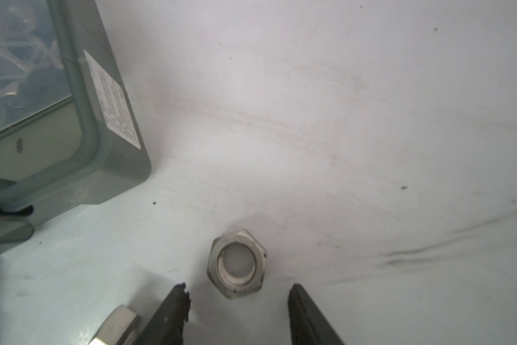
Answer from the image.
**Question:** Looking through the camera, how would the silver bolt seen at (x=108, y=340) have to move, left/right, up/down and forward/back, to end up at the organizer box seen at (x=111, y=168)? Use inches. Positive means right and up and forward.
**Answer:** 0.1, 2.4, 0.0

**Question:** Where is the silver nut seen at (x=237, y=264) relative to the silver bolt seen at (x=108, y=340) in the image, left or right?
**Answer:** right

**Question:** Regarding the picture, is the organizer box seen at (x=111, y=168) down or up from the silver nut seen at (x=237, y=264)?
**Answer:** up

